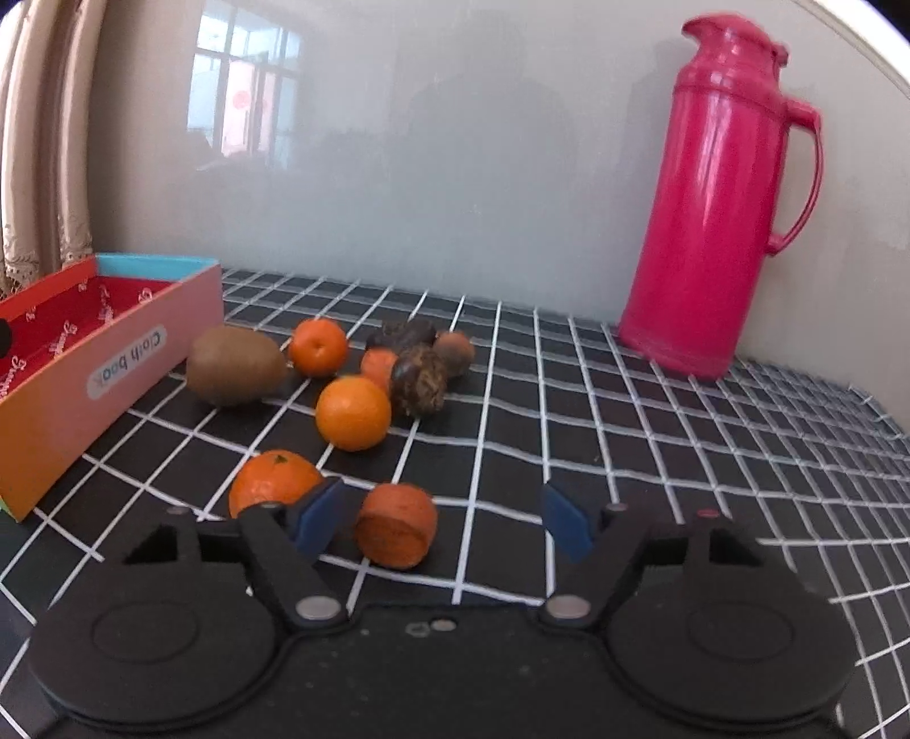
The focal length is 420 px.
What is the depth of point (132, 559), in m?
0.061
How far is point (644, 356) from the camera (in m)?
0.379
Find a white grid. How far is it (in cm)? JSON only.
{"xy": [573, 352], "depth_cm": 36.3}
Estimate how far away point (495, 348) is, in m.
0.347
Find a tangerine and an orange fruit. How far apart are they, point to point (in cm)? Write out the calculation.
Tangerine: pixel (317, 350), depth ≈ 25.4 cm
Orange fruit: pixel (352, 409), depth ≈ 20.1 cm
Gap across the image ≈ 4.8 cm
Depth gap = 25.4 − 20.1 = 5.3 cm
Straight-line distance = √(gap across the image² + depth gap²) = √(4.8² + 5.3²) = 7.2 cm
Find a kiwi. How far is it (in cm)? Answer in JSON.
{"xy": [235, 365], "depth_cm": 21.2}
